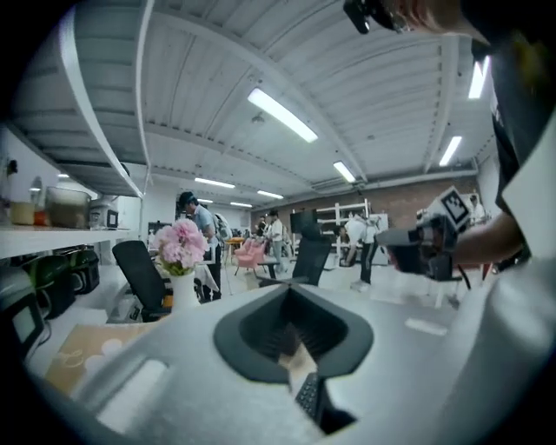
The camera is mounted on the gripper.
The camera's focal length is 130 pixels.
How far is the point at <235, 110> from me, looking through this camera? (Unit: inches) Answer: It's 65.2 in away.
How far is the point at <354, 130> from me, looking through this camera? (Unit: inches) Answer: It's 81.6 in away.
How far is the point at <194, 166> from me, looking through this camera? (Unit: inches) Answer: It's 126.2 in away.
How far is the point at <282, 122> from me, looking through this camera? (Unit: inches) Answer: It's 61.8 in away.
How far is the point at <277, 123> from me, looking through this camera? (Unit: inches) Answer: It's 79.9 in away.
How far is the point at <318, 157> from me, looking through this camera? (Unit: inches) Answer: It's 124.9 in away.
